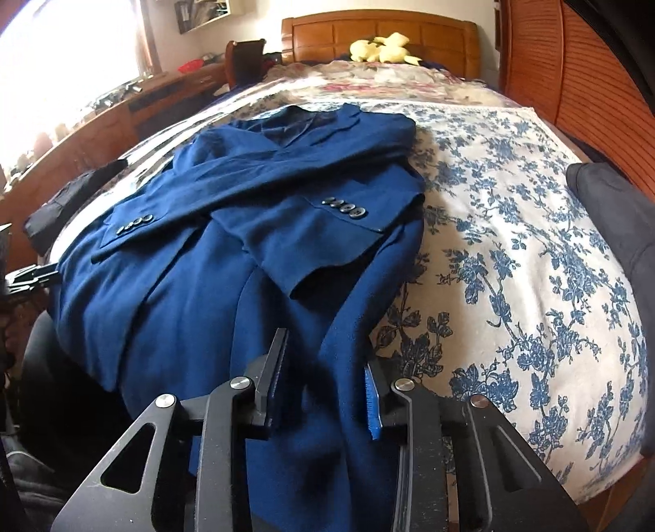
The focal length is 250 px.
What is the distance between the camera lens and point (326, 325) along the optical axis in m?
0.139

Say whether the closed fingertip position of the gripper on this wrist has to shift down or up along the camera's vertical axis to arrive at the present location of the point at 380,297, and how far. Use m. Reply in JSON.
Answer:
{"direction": "up", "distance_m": 0.022}

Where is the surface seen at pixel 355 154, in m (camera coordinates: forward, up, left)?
(0.256, 0.129, -0.039)

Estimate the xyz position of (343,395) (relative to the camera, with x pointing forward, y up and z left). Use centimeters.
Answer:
(10.3, -5.6, -1.0)

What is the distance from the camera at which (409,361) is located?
0.404 ft

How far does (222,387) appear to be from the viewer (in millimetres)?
75

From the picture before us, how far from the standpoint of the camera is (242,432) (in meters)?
0.066

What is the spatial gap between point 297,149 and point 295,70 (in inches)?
55.50

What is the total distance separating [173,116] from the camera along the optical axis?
118.7 centimetres

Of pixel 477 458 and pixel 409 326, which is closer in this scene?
pixel 477 458

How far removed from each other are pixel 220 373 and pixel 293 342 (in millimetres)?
47

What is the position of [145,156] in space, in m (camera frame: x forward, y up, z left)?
(0.535, 0.326, 0.498)

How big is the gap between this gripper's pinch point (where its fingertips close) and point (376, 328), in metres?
0.033

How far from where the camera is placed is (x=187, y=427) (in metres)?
0.062

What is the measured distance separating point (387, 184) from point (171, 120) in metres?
1.629

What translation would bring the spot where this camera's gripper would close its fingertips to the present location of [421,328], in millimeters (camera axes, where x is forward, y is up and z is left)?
(8, 3, -58)

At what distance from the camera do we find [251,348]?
130 mm

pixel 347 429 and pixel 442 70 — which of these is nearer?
pixel 347 429

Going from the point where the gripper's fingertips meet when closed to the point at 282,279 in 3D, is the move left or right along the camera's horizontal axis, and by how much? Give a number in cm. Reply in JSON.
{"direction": "left", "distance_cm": 2.5}

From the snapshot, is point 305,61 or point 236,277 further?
point 305,61

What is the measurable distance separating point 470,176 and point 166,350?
0.388 meters

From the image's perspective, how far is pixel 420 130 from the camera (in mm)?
405

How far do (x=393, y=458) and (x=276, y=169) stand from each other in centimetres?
26.7

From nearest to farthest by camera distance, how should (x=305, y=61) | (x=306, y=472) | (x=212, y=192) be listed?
(x=306, y=472)
(x=212, y=192)
(x=305, y=61)

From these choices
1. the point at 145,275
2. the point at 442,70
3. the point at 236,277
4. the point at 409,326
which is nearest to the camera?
the point at 409,326

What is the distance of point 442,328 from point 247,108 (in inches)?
29.51

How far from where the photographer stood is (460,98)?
640 mm
